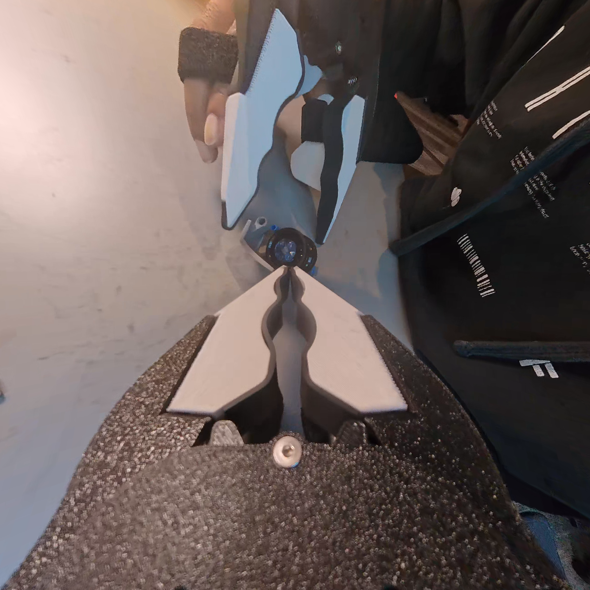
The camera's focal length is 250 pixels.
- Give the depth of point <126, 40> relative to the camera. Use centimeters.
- 20.2 cm
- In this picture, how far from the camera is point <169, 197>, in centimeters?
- 16.8 cm
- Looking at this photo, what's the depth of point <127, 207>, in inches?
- 6.0 in
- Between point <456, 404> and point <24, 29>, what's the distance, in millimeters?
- 319 mm
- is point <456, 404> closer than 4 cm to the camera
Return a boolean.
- false
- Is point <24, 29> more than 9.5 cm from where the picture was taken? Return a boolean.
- true
